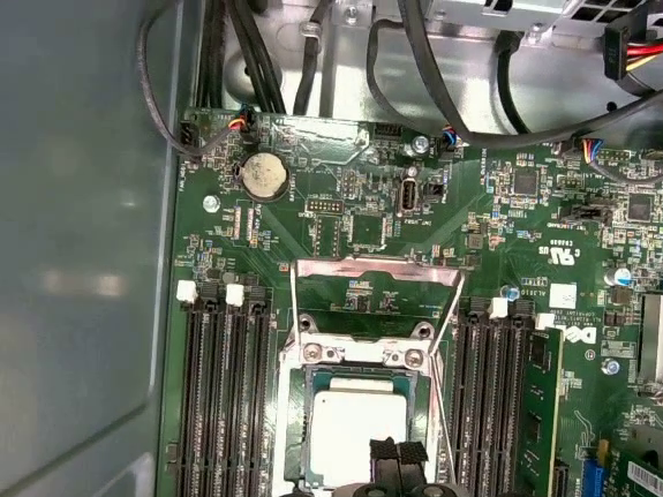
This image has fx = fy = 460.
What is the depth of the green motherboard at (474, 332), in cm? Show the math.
Actual size ~ 22.6 cm
Edges: (168, 332), (642, 332)
Size in the image = 642 - 168 = 474 px
Distance from the camera = focal length * actual size / size in the image = 460 * 22.6 / 474 = 21.9 cm
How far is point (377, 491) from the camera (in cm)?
11.2
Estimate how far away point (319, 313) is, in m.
0.212
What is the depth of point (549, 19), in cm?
13.9
